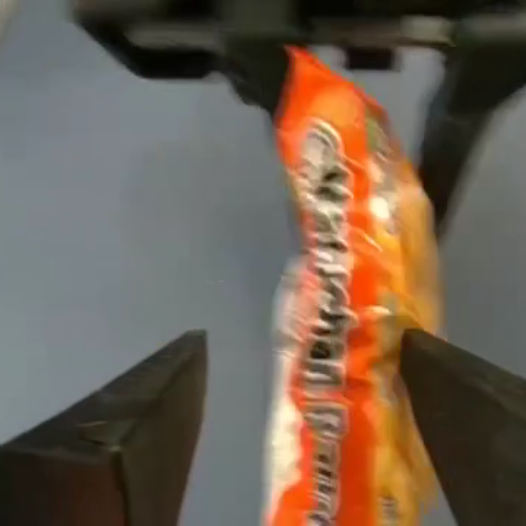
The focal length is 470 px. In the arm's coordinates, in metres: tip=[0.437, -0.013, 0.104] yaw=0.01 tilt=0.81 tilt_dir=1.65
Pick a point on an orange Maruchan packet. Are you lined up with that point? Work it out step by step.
Orange Maruchan packet: at (349, 468)
Where the gripper would land if lowered straight down: (307, 350)
Error right in the picture ≈ 0.008 m
Error up in the picture ≈ -0.025 m
Picture right, in the arm's axes = (cos(yaw), sin(yaw)) = (cos(0.01), sin(0.01)) = (1.000, 0.010)
Picture up, in the arm's axes = (-sin(yaw), cos(yaw)) = (-0.010, 1.000)
Move = error right * picture right + error up * picture up = 0.008 * (1.000, 0.010) + (-0.025) * (-0.010, 1.000) = (0.008, -0.025) m
Target = tip + move = (0.437, -0.013) + (0.008, -0.025) = (0.445, -0.038) m
Length of the move = sqrt(0.008^2 + (-0.025)^2) = 0.026 m
Lined up (within 0.02 m)? 0.026 >= 0.02, so no
